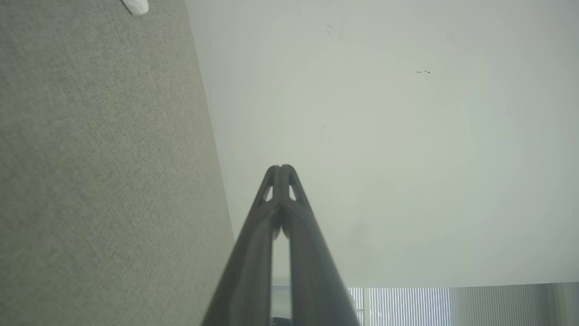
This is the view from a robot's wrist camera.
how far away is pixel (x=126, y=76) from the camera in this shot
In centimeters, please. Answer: Roughly 18.6 cm.
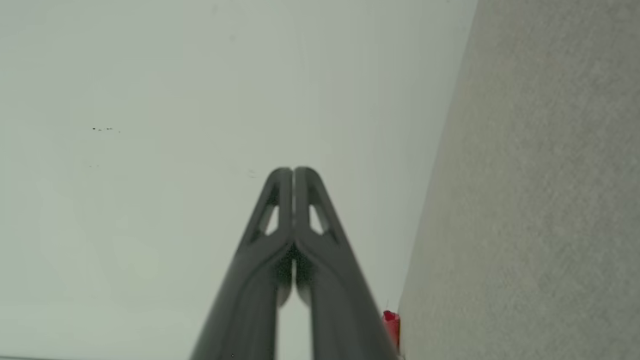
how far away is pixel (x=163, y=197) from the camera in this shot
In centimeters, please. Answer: Roughly 76.7 cm.
